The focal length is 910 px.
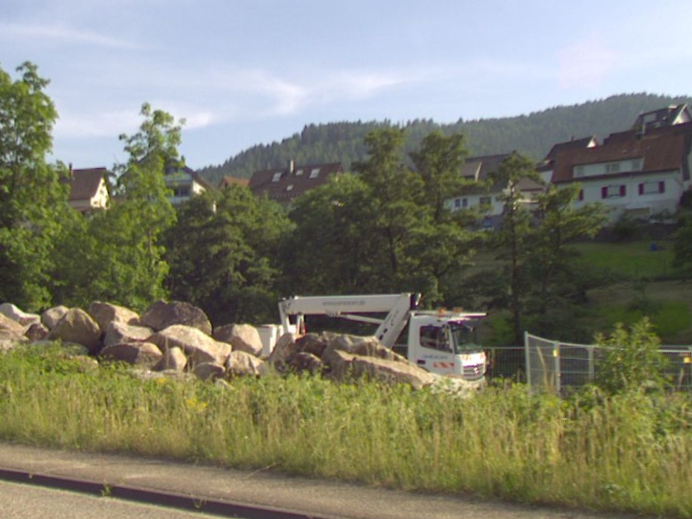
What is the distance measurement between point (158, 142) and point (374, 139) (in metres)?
40.5

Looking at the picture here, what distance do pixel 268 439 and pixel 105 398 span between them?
289 centimetres

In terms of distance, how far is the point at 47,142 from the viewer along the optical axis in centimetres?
3967

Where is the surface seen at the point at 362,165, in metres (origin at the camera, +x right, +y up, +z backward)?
(1.01, 7.09, -73.48)

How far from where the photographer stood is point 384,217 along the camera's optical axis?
71155mm

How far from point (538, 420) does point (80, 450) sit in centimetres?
471

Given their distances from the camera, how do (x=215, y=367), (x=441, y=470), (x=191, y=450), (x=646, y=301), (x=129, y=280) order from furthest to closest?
(x=646, y=301), (x=129, y=280), (x=215, y=367), (x=191, y=450), (x=441, y=470)

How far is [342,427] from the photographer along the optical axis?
8822 mm

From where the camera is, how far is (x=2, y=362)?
47.4 feet

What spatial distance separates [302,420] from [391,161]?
6795 centimetres

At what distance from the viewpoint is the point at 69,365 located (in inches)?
524

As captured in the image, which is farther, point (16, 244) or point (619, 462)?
point (16, 244)

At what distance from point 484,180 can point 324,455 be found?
7229 cm

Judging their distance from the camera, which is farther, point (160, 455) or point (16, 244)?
point (16, 244)

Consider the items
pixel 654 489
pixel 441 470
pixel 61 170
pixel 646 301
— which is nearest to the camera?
pixel 654 489

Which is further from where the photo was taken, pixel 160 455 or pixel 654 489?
pixel 160 455

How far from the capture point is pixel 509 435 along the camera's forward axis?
27.5 feet

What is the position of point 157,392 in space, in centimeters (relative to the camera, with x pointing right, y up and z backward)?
(-238, -163, -1133)

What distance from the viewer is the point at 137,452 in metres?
9.24

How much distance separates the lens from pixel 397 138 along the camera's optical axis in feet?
249

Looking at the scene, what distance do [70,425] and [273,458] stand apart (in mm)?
2978

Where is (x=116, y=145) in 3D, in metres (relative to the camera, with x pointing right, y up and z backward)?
(-9.67, 4.73, -37.86)

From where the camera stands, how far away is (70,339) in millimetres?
15576
